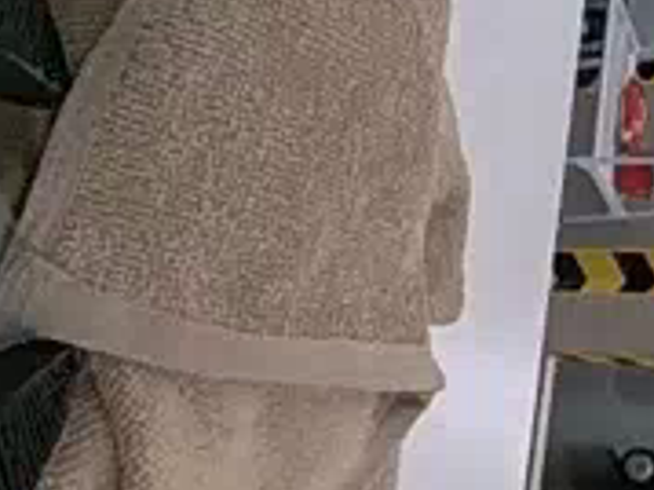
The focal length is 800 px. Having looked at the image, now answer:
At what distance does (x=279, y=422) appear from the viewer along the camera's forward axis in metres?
0.248

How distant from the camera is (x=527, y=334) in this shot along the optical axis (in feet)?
1.707

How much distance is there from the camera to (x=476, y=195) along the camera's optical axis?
1.511ft

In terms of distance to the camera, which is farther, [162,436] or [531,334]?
[531,334]

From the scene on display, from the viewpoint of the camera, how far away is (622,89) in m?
2.071

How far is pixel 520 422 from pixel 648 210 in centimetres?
173.3

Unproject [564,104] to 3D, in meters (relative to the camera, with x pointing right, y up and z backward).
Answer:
(0.181, 0.107, -0.595)

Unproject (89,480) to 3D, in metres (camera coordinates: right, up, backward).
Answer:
(-0.061, -0.061, -0.208)

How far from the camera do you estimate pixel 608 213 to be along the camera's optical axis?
7.013ft

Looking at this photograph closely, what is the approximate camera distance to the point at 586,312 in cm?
243.6

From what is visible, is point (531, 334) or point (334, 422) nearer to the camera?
point (334, 422)

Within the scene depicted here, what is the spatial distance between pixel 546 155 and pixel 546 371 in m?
2.612

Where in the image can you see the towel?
(246, 151)

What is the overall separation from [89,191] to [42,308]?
3.1cm

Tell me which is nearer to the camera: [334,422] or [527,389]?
[334,422]

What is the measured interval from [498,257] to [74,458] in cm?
33.0

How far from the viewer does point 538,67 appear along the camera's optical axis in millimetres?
557

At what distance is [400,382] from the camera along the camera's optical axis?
0.263m
